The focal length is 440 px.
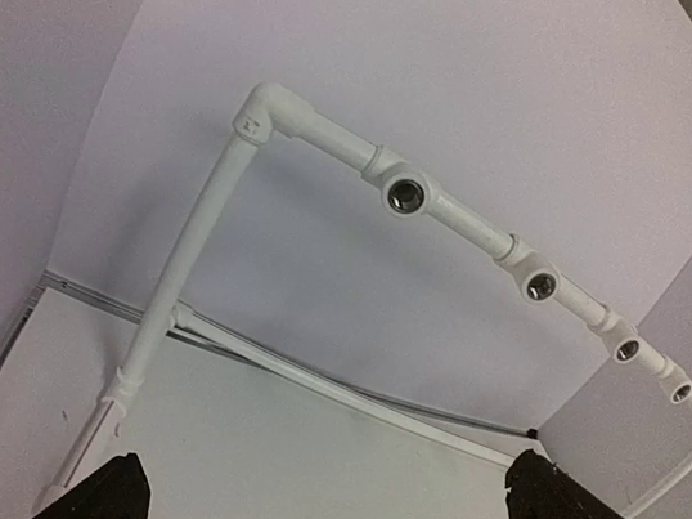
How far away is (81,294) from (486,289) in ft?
2.165

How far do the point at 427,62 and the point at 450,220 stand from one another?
27.5cm

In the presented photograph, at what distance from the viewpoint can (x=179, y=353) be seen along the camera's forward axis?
0.589 metres

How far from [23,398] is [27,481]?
4.02 inches

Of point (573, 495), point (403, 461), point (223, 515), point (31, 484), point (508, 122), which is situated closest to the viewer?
point (573, 495)

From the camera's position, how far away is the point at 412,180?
32.0 cm

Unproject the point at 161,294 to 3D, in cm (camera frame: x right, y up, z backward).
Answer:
(-16.7, -3.1, -37.2)

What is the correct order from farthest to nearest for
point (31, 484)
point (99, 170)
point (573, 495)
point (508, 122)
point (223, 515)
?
point (508, 122) > point (99, 170) > point (223, 515) > point (31, 484) > point (573, 495)

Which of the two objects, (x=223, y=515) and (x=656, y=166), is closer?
(x=223, y=515)

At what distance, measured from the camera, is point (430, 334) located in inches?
30.28

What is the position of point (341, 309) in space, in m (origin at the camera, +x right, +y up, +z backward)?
(-0.007, -0.081, -0.702)

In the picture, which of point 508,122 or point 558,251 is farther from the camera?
point 558,251

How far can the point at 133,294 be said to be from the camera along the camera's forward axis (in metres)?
0.611

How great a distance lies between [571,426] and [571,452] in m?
0.067

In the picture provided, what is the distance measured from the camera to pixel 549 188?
0.655 meters

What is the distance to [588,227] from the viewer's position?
2.340 ft

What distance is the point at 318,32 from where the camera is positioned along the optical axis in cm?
47.8

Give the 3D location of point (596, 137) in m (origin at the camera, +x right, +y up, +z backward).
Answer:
(0.411, 0.200, -0.622)

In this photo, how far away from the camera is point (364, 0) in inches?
18.39

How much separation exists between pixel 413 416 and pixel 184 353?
433mm

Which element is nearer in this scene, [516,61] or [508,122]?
[516,61]

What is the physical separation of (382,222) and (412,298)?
0.512 ft

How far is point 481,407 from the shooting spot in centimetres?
92.0
